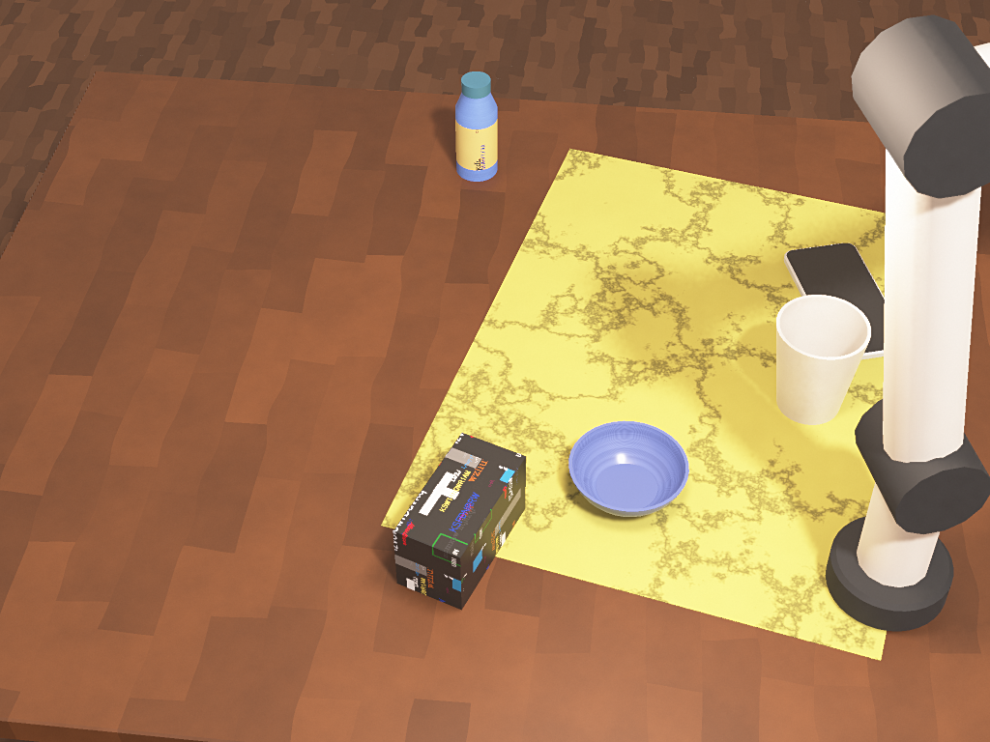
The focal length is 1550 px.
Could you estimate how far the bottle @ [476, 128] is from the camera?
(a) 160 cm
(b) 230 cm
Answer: a
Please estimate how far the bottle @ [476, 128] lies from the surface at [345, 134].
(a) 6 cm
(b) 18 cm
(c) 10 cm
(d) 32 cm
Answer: b
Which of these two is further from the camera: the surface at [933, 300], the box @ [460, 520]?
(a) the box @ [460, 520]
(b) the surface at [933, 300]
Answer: a
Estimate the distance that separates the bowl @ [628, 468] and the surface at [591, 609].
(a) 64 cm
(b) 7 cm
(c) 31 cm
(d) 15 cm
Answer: d
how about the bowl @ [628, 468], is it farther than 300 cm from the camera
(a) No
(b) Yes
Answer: a
